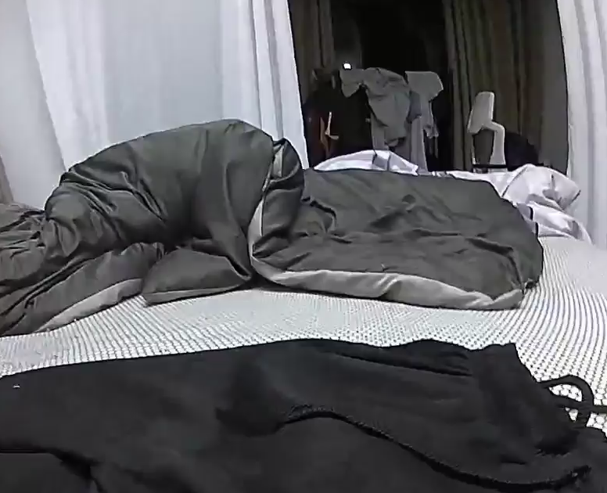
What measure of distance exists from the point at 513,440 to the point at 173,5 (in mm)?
2119

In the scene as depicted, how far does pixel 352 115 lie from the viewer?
12.352 feet

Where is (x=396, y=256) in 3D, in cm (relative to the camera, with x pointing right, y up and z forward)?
(14.8, -1.2, 76.7)

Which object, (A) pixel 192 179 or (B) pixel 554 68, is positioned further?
(B) pixel 554 68

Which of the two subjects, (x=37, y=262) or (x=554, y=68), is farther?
(x=554, y=68)

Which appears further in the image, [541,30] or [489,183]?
[541,30]

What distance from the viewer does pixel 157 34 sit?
6.244ft

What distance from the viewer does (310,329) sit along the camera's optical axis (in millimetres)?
586

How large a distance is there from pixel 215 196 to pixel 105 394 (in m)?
0.57

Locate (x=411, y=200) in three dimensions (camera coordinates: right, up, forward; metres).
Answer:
(0.238, 0.108, 1.060)

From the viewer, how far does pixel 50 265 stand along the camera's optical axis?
2.650 feet

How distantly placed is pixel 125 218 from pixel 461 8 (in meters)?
3.97

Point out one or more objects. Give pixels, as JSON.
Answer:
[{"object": "pants", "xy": [256, 431]}]

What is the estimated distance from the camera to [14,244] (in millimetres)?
836

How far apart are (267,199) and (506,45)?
3765 mm

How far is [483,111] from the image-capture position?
8.833 ft

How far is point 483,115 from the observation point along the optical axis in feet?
8.88

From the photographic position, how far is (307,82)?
376.1 cm
